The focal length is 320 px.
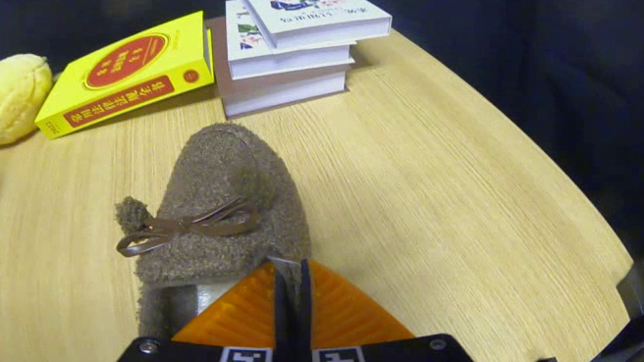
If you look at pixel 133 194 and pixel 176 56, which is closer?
pixel 133 194

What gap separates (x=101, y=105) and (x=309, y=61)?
27.6 centimetres

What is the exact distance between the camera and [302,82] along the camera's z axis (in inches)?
14.90

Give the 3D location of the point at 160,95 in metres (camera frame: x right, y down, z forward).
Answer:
(-0.200, -0.116, 0.349)

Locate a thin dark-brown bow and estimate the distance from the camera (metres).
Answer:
(187, 227), 0.144 metres

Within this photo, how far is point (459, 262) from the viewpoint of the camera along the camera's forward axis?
0.245m

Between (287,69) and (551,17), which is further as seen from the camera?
(551,17)

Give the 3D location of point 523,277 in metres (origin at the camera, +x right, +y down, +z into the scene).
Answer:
(0.173, 0.103, 0.227)

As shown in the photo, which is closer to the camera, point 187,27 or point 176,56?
point 176,56

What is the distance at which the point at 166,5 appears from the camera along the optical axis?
0.488 m

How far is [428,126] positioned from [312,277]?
284 mm

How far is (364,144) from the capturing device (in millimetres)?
341

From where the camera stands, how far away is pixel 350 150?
33.6 cm

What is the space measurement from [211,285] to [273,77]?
1.010 ft

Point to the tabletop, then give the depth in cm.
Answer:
(443, 197), 29.0 cm

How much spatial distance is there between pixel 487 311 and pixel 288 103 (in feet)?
1.118

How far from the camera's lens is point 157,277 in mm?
126

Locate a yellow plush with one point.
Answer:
[4, 98]

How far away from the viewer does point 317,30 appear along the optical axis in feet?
1.117

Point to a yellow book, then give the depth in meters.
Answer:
(129, 75), 0.329 meters

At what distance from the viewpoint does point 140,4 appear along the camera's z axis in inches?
18.22
